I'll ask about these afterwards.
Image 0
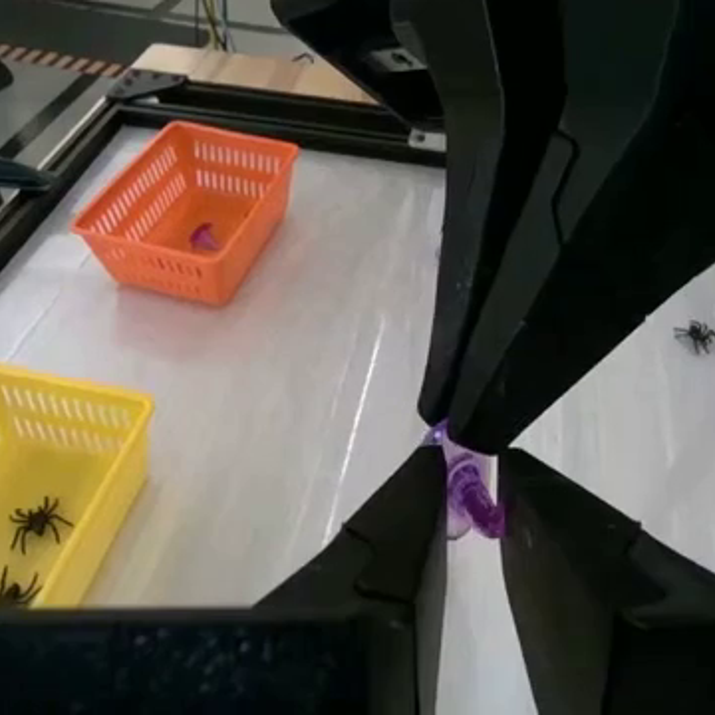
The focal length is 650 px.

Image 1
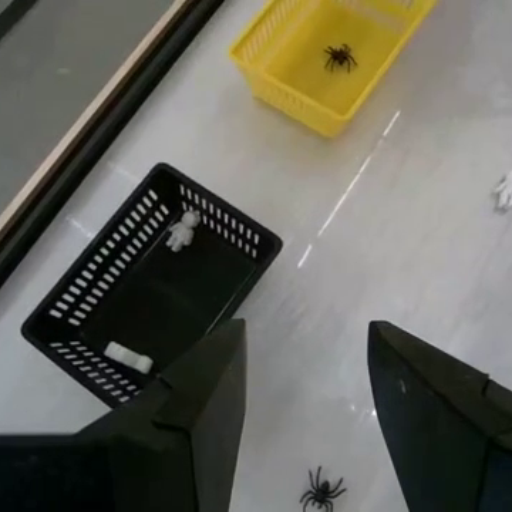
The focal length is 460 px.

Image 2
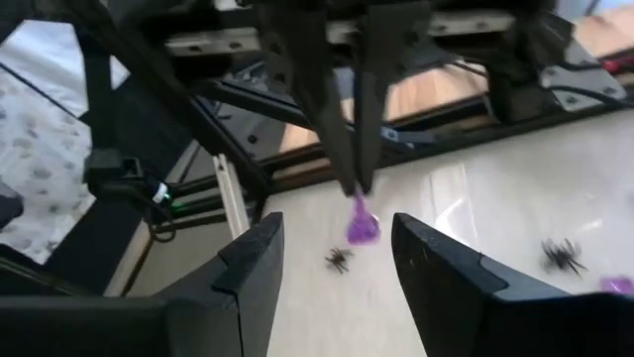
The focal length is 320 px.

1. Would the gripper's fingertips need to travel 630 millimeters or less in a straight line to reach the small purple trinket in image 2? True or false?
True
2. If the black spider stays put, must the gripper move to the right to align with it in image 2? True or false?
True
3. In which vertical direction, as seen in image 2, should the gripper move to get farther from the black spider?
Up
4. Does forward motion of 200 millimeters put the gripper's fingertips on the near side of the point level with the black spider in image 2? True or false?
False
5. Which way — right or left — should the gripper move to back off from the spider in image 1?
Left
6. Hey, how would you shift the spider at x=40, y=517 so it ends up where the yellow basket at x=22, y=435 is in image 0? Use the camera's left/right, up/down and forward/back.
26 millimeters to the left, 41 millimeters up and 26 millimeters forward
